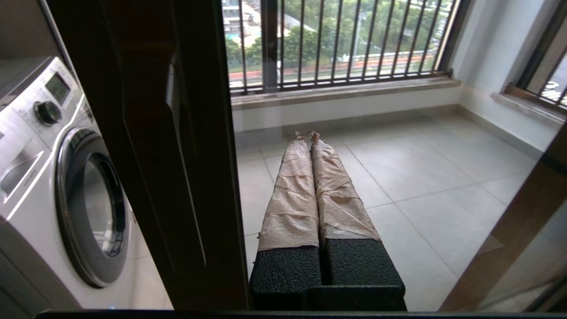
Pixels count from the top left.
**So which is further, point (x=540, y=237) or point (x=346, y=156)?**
point (x=346, y=156)

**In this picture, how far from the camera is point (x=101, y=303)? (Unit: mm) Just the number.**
731

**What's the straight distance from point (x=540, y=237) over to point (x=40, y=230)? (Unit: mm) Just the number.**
986

